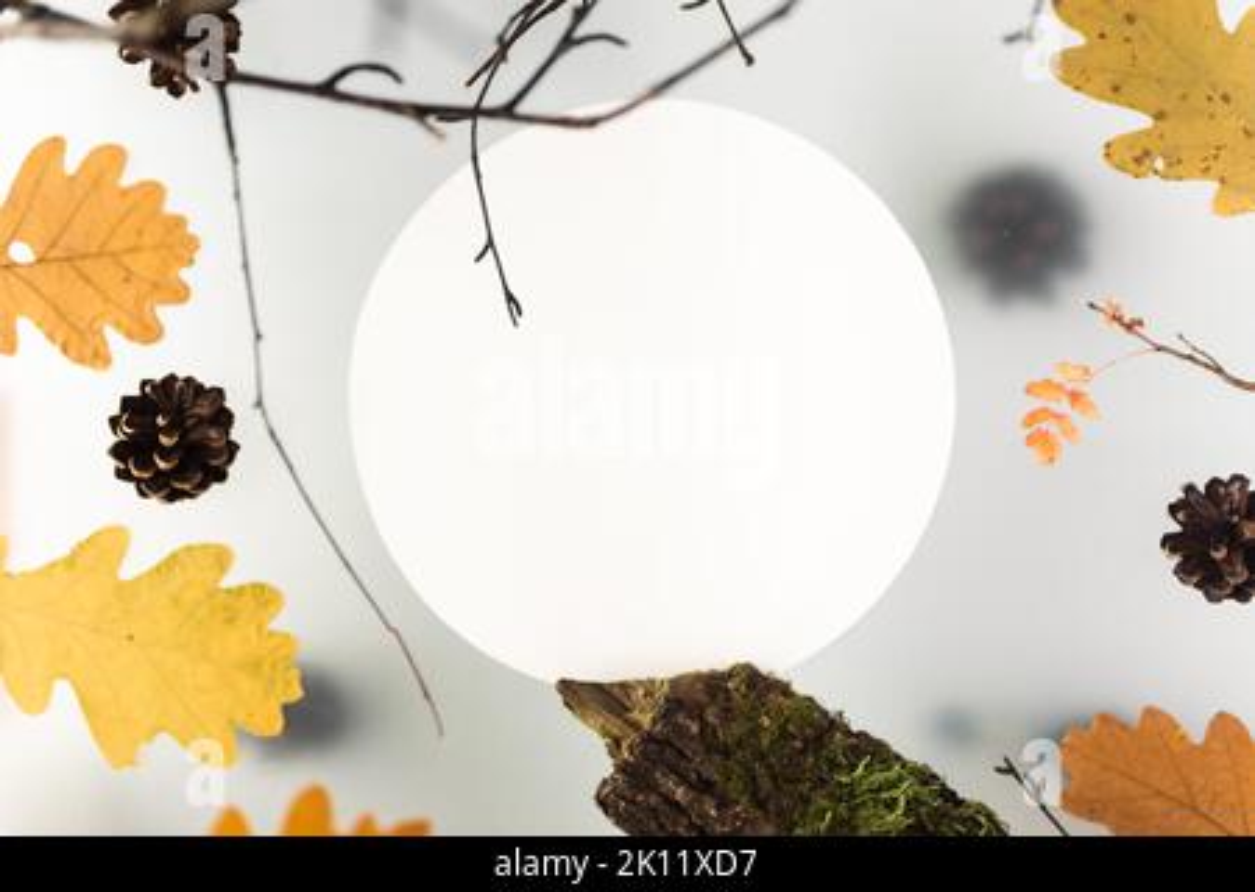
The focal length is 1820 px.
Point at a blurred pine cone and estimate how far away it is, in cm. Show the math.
Location: (1022, 229)
Opposite edges: (960, 202), (1083, 260)
Span in pixels = sqrt((1083 - 960)^2 + (260 - 202)^2) = 136 px
True span: about 4.6 cm
Depth = focal length * true span / span in pixels = 1820 * 4.6 / 136 = 61.6 cm
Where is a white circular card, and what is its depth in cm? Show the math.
Location: (653, 397)
Opposite edges: (363, 480), (944, 324)
Span in pixels = sqrt((944 - 363)^2 + (480 - 324)^2) = 602 px
True span: about 16.7 cm
Depth = focal length * true span / span in pixels = 1820 * 16.7 / 602 = 50.5 cm
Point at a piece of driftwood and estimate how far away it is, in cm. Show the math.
Location: (759, 762)
Opposite edges: (564, 701), (1005, 829)
Span in pixels = sqrt((1005 - 564)^2 + (829 - 701)^2) = 459 px
True span: about 14.0 cm
Depth = focal length * true span / span in pixels = 1820 * 14.0 / 459 = 55.5 cm
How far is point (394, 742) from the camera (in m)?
0.62
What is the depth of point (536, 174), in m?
0.50
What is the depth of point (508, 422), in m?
0.50
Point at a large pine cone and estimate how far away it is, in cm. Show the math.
Location: (174, 439)
Opposite edges: (118, 478), (224, 397)
Span in pixels = sqrt((224 - 118)^2 + (478 - 397)^2) = 133 px
True span: about 4.3 cm
Depth = focal length * true span / span in pixels = 1820 * 4.3 / 133 = 58.8 cm
